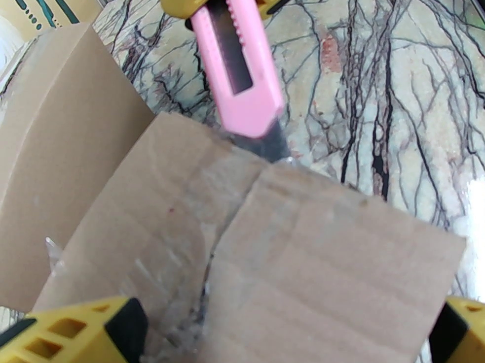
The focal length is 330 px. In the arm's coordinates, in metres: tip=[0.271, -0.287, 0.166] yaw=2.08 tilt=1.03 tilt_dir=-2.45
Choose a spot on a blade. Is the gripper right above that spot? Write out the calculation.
Blade: pixel (220, 15)
Going straight down, the gripper lands at: (269, 310)
Error right in the image ≈ -0.014 m
Error up in the image ≈ 0.110 m
Image right, in the arm's axes = (cos(yaw), sin(yaw)) = (cos(2.08), sin(2.08)) = (-0.487, 0.873)
Image up, in the arm's axes = (-sin(yaw), cos(yaw)) = (-0.873, -0.487)
Move = error right × image right + error up × image up = -0.014 × (-0.487, 0.873) + 0.110 × (-0.873, -0.487) = (-0.089, -0.066) m
Goal = tip + move = (0.271, -0.287) + (-0.089, -0.066) = (0.182, -0.353) m
Distance to move = √((-0.089)² + (-0.066)²) = 0.111 m
Lined up (within 0.02 m)? 0.111 ≥ 0.02, so no
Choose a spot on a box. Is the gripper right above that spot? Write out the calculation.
Box: pixel (73, 115)
Going straight down, the gripper lands at: (269, 310)
Error right in the image ≈ -0.165 m
Error up in the image ≈ 0.131 m
Image right, in the arm's axes = (cos(yaw), sin(yaw)) = (cos(2.08), sin(2.08)) = (-0.487, 0.873)
Image up, in the arm's axes = (-sin(yaw), cos(yaw)) = (-0.873, -0.487)
Move = error right × image right + error up × image up = -0.165 × (-0.487, 0.873) + 0.131 × (-0.873, -0.487) = (-0.034, -0.208) m
Goal = tip + move = (0.271, -0.287) + (-0.034, -0.208) = (0.237, -0.495) m
Distance to move = √((-0.034)² + (-0.208)²) = 0.211 m
Lined up (within 0.02 m)? 0.211 ≥ 0.02, so no
